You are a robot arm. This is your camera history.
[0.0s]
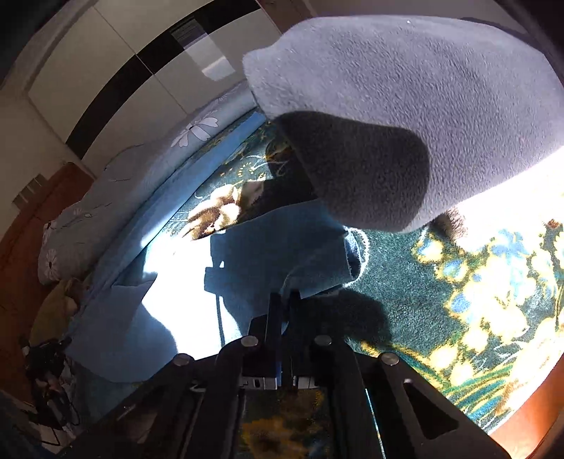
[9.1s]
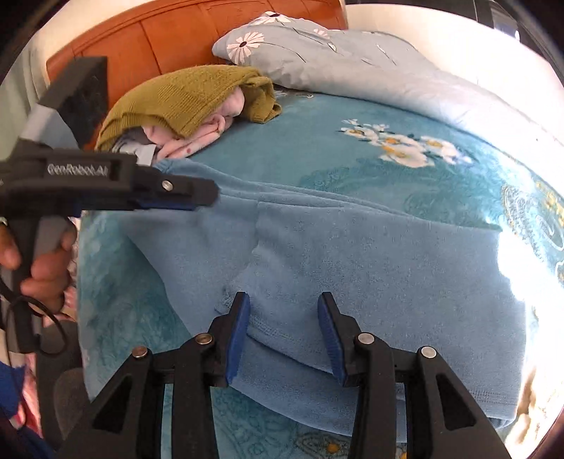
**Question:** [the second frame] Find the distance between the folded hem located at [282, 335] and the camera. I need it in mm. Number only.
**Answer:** 120

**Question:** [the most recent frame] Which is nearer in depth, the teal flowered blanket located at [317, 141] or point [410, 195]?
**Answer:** point [410, 195]

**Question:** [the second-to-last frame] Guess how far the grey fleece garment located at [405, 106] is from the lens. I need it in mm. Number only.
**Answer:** 45

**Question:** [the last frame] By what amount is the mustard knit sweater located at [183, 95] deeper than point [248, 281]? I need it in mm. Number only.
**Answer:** 130

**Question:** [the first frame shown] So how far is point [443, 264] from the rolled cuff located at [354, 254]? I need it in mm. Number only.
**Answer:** 61

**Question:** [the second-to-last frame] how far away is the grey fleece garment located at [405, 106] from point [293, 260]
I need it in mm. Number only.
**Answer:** 116

